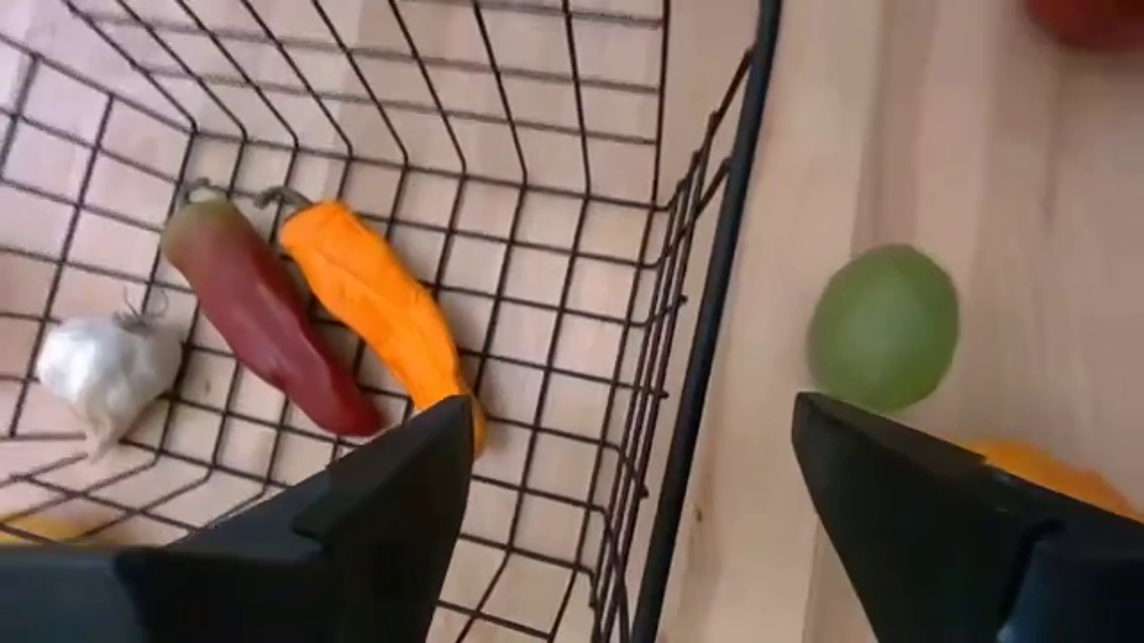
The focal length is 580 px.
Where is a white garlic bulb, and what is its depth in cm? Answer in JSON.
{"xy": [99, 372], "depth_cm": 22.8}
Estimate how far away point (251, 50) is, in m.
0.285
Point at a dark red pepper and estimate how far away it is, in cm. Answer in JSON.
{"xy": [263, 313], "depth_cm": 23.1}
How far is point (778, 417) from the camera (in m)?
0.231
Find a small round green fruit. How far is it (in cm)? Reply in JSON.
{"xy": [883, 329], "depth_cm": 18.8}
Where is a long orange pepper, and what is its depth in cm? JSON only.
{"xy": [374, 299], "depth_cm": 22.6}
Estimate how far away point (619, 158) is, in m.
0.252
